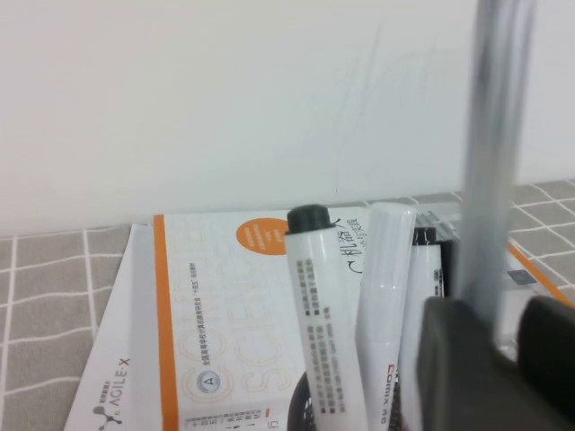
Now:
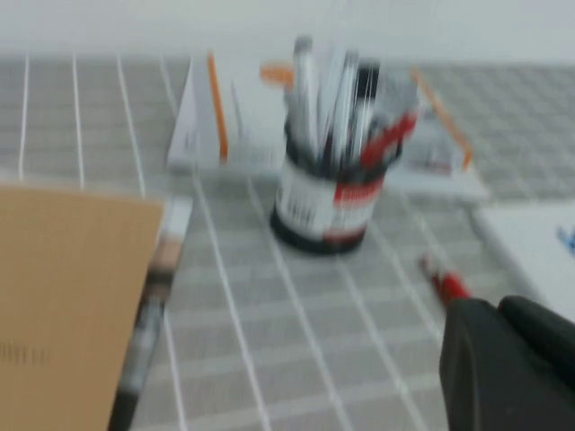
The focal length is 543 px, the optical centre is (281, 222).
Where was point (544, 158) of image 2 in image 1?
out of view
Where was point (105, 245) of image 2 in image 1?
out of view
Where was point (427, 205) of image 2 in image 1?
out of view
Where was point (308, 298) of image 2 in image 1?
out of view
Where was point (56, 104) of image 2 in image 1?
out of view
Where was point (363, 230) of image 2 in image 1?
out of view
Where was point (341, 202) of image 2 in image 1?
out of view
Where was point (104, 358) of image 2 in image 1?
out of view
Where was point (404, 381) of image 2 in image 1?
out of view
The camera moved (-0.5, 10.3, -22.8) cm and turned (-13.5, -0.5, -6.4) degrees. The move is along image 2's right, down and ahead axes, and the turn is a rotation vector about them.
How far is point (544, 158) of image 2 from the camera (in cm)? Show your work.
Match in image 1: out of view, so can't triangulate
Depth ≈ 58.0 cm
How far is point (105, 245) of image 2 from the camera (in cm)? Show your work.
Match in image 1: out of view, so can't triangulate
Depth ≈ 38.8 cm
